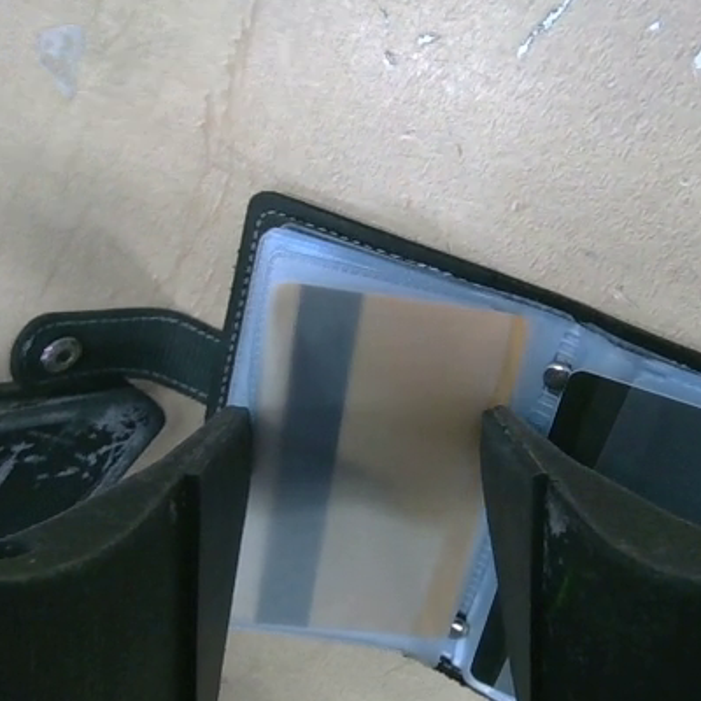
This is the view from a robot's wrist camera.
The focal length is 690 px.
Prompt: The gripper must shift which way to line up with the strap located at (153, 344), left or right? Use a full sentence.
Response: In the photo, the strap located at (153, 344) is found to the left of the gripper.

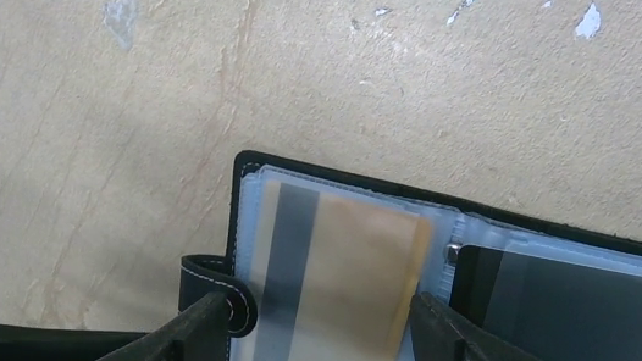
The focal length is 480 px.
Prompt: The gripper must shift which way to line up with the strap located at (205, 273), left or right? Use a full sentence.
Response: In the photo, the strap located at (205, 273) is found to the left of the gripper.

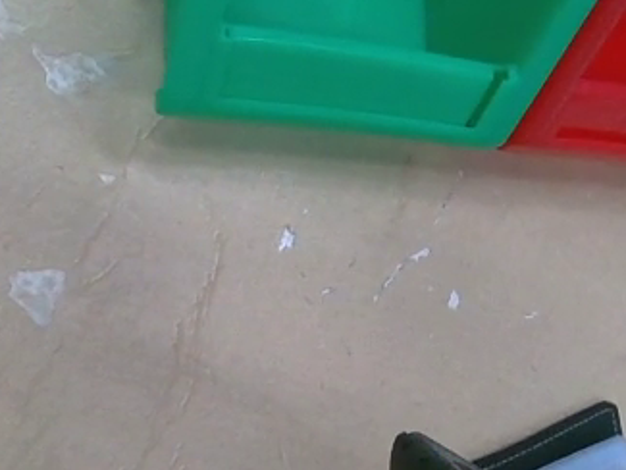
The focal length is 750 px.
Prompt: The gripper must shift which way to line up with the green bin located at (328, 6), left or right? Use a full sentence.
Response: In the photo, the green bin located at (328, 6) is found to the right of the gripper.

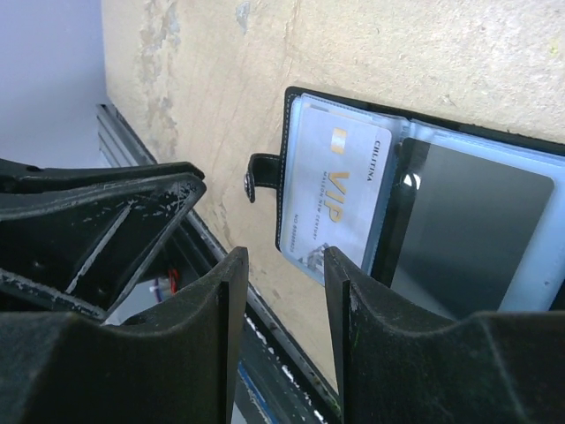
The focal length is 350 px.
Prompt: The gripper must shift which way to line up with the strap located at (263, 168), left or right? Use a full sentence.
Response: In the photo, the strap located at (263, 168) is found to the left of the gripper.

